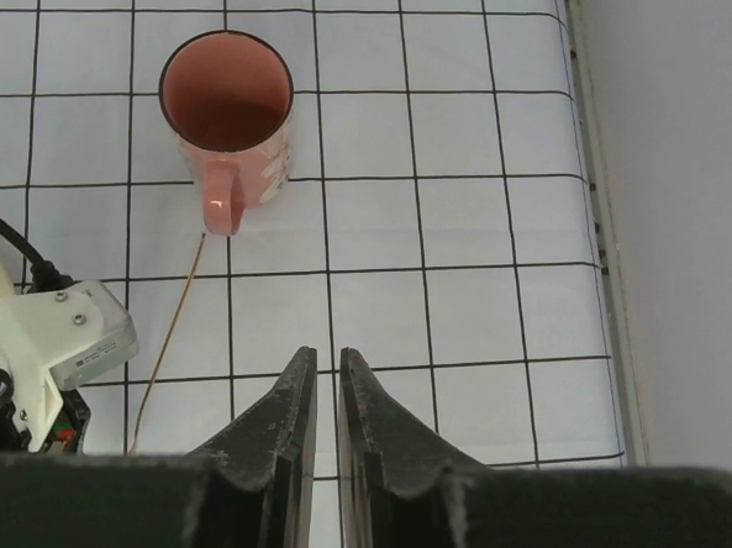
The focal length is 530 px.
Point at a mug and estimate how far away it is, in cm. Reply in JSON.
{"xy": [226, 83], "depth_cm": 38.8}
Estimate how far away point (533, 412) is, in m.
0.442
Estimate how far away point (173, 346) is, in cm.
42.5
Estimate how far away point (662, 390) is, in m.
0.446
